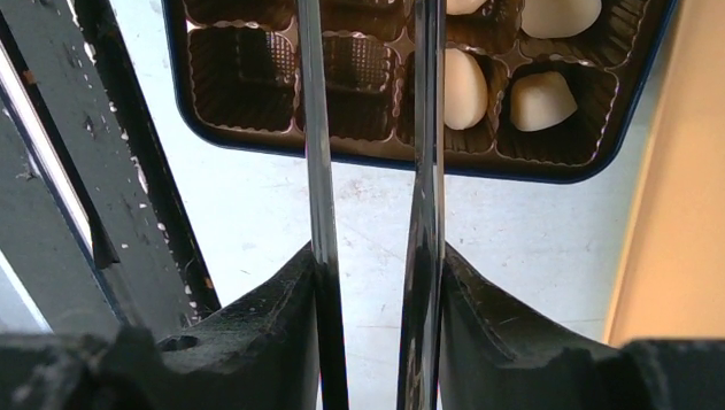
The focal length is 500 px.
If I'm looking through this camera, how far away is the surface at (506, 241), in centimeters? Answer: Approx. 29.6cm
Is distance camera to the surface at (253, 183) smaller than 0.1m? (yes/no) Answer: No
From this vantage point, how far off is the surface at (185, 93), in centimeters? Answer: Approx. 20.3cm
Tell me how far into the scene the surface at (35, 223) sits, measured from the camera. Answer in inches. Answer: Approx. 12.6in
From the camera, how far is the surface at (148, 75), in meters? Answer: Approx. 0.261m
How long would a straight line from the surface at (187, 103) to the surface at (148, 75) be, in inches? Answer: Approx. 2.9in
